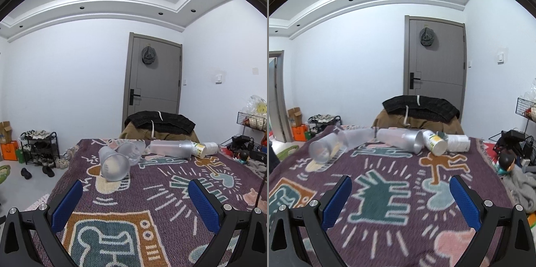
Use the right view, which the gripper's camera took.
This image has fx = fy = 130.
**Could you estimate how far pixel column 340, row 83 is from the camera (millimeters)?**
1718 millimeters.

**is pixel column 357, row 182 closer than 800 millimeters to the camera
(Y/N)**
Y.

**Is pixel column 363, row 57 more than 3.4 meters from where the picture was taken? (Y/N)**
N.

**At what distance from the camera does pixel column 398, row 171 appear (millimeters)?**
366 millimeters.

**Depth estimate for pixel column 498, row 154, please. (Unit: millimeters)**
403 millimeters.

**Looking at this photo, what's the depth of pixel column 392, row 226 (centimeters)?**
20.1 centimeters.

